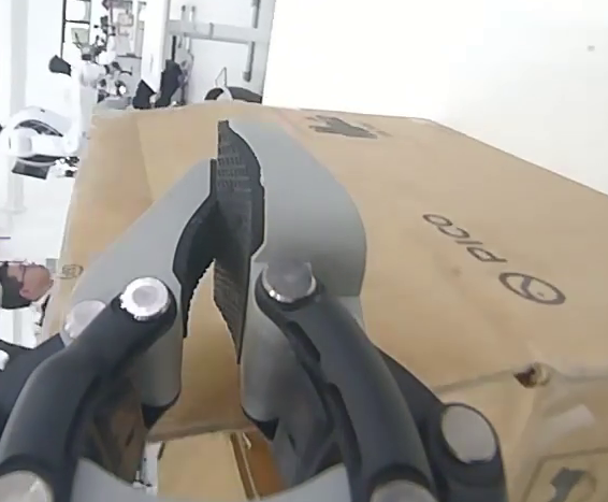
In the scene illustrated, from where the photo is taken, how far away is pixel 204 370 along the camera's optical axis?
137mm

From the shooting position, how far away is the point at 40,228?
271.16 inches

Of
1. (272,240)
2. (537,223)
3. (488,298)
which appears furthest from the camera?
(537,223)

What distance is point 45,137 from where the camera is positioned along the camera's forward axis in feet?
6.480

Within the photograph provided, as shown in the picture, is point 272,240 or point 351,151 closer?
point 272,240

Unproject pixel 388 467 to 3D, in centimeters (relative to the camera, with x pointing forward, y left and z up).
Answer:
(7.0, -0.9, -2.7)

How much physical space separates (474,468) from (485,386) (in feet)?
0.184

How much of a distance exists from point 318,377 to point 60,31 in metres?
8.045

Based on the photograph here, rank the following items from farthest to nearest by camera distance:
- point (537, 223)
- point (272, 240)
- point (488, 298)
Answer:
point (537, 223)
point (488, 298)
point (272, 240)

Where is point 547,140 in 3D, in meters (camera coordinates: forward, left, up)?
(0.322, -0.142, 0.065)

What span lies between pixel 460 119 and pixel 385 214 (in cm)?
21.6

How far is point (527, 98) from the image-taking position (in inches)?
13.12

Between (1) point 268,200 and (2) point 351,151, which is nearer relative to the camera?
(1) point 268,200

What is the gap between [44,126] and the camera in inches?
77.36

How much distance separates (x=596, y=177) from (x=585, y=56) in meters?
0.068

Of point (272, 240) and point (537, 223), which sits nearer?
point (272, 240)

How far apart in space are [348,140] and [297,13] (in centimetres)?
46.9

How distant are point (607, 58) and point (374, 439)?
28.6cm

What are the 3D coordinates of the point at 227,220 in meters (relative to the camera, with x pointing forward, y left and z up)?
(0.109, 0.018, 0.006)

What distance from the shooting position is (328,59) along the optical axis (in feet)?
1.958

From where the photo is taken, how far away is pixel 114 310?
0.266 ft

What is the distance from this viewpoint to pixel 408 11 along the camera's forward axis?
44.3cm

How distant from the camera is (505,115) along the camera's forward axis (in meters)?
0.351
